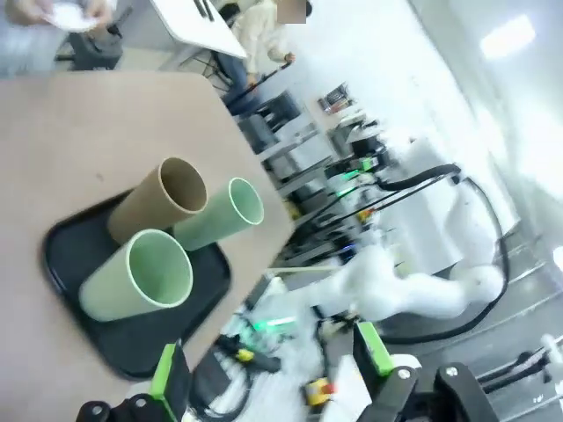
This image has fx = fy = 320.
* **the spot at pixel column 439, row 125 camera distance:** 10.0ft
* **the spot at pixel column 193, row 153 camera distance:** 2.4ft
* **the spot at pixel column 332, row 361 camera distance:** 3.6ft
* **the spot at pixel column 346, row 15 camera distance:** 9.0ft
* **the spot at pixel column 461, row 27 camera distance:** 8.3ft
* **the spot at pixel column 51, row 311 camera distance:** 1.1ft
